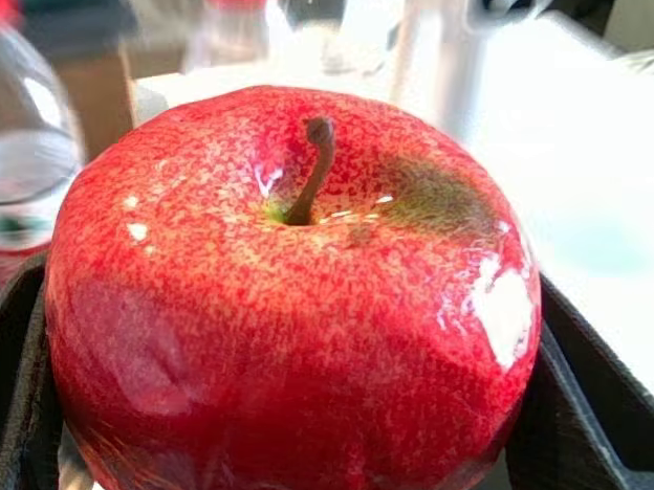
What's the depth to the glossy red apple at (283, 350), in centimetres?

~6.9cm

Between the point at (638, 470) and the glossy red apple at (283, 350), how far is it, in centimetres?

~4.5cm

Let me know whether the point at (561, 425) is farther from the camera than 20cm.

nope

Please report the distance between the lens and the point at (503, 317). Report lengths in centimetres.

~8.0cm

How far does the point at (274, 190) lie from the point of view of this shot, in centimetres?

~8.8cm

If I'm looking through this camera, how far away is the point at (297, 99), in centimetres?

~9.9cm

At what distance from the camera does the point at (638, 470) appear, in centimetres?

~8.3cm

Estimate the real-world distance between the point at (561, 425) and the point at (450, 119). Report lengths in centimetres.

~38.0cm

